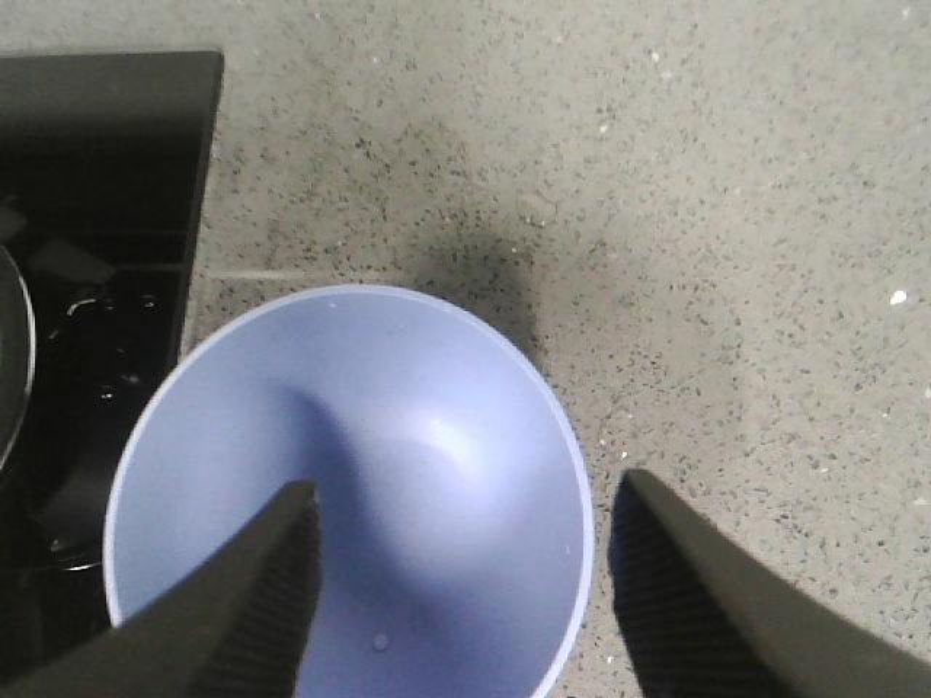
you're the gripper. is the light blue bowl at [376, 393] less than 100 millimeters from your fingertips?
Answer:
No
